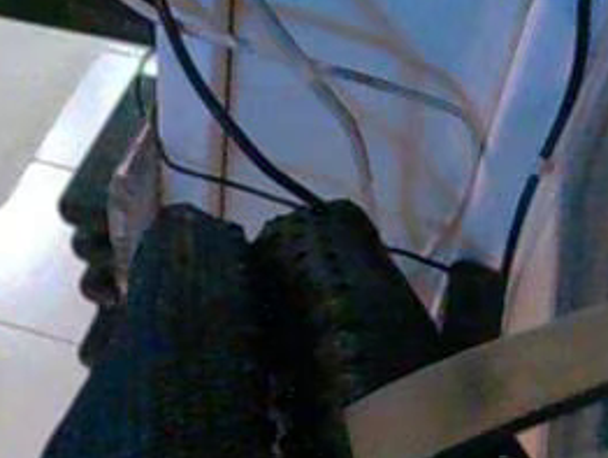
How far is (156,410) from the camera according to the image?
0.063 m

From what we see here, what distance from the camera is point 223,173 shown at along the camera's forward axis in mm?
581

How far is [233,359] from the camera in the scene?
0.068m

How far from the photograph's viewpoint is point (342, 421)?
66mm

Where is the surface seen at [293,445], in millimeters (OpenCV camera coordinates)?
(-1, 15, 67)

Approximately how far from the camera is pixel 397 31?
0.506 metres

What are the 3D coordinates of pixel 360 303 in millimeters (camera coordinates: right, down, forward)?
(4, 6, 75)

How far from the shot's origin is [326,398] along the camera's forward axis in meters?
0.068

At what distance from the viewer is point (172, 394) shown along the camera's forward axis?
0.064m

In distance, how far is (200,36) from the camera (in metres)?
0.483

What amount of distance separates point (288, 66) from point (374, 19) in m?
0.056

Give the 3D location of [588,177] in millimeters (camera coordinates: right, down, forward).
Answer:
(121, -23, 410)

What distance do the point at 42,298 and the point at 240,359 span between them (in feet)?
3.474

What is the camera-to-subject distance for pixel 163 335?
69 millimetres
